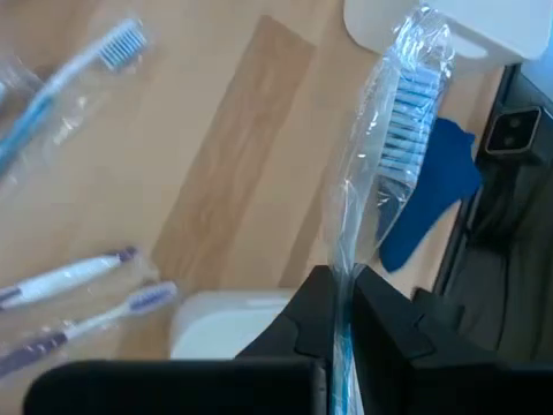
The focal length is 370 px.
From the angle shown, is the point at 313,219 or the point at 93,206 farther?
the point at 313,219

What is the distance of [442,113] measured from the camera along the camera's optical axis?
1.085ft

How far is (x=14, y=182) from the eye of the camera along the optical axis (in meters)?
0.222

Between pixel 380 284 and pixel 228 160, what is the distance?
0.193 metres

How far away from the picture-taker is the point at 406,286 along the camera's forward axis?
0.316 meters

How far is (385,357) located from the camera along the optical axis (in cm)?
6.5

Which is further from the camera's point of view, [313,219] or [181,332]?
[313,219]

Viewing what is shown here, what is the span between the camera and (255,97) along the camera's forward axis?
272 millimetres

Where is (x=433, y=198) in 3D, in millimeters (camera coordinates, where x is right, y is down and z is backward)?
(119, -7, -273)

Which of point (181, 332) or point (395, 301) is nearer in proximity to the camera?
point (395, 301)

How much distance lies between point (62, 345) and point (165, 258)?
75mm

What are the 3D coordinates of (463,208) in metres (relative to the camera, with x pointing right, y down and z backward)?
(0.177, 0.000, -0.337)

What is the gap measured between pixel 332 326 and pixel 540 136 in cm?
33.3

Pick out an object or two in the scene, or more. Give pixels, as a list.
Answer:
- crinkly clear-wrapped toothbrush [402,115]

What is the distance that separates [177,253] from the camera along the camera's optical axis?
254 millimetres

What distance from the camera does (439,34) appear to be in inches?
5.00

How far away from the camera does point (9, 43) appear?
0.222 m

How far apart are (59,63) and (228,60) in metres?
0.101
